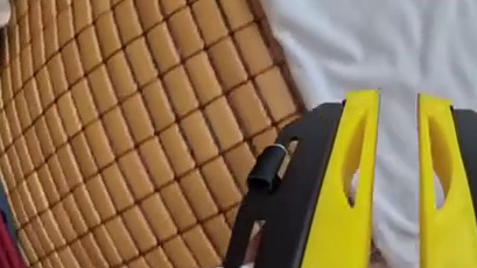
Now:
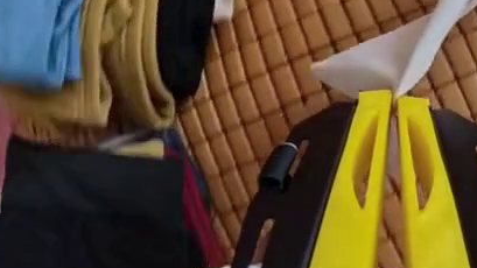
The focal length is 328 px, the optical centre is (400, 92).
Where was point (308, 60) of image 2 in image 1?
[61, 58]
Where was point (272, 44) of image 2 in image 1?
[39, 46]
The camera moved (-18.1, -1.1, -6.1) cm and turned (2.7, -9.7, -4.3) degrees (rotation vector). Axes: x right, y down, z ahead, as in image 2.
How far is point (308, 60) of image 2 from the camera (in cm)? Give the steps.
Match in image 1: (61, 58)
Lens distortion: too large to triangulate
Estimated depth ≈ 31.7 cm
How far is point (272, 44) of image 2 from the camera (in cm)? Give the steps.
Match in image 1: (39, 46)
Lens distortion: too large to triangulate
Estimated depth ≈ 32.1 cm
